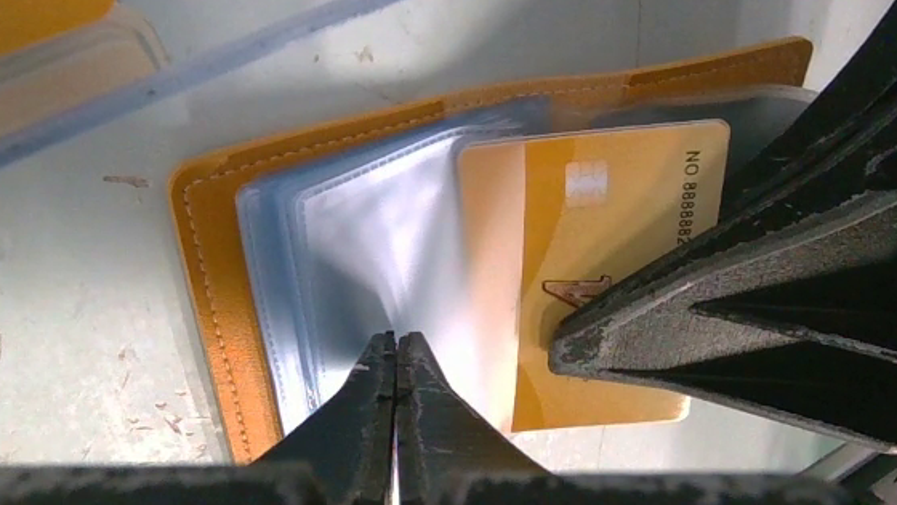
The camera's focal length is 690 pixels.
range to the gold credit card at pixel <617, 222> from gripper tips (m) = 0.06
